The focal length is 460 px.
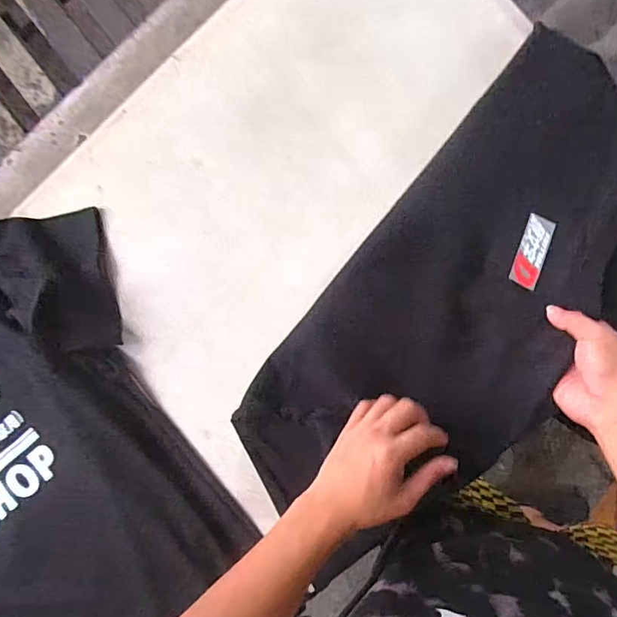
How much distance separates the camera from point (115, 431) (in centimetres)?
58.0

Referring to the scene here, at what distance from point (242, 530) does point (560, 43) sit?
2.101 feet

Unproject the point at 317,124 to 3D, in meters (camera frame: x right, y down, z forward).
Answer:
(0.014, -0.216, 0.566)

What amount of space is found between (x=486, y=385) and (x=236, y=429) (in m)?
0.29

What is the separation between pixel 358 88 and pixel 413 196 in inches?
6.36

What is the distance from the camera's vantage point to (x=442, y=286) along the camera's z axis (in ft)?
1.62

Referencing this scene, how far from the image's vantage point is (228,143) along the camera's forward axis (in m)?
0.57

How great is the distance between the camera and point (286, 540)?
14.86 inches

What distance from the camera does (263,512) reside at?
0.53 metres

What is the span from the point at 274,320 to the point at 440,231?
0.705ft

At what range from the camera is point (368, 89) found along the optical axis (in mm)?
560

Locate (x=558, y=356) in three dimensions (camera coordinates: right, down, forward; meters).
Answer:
(0.263, 0.052, 0.456)

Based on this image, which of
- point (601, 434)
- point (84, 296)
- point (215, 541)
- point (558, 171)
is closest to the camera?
point (601, 434)

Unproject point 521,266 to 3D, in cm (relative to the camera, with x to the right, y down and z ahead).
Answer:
(22.8, -4.4, 47.7)

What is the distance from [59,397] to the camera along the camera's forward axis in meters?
0.59

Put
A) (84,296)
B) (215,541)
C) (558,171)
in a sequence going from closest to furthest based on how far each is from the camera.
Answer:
(558,171) → (215,541) → (84,296)

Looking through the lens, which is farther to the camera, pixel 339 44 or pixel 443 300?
pixel 339 44

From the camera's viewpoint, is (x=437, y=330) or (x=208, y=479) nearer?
(x=437, y=330)

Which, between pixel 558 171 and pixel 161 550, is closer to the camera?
pixel 558 171

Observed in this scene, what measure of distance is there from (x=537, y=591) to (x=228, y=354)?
39.6 centimetres

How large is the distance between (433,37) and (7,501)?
772 millimetres

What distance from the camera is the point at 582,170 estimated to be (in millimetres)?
469

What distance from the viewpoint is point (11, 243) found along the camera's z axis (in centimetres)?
60.6
